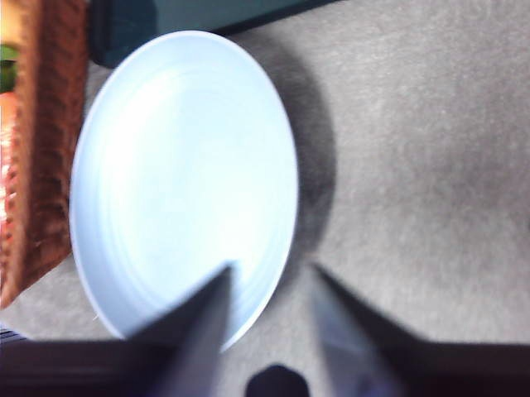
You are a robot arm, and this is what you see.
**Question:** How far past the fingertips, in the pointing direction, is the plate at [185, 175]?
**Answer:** About 13.8cm.

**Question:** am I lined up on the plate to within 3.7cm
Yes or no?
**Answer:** No.

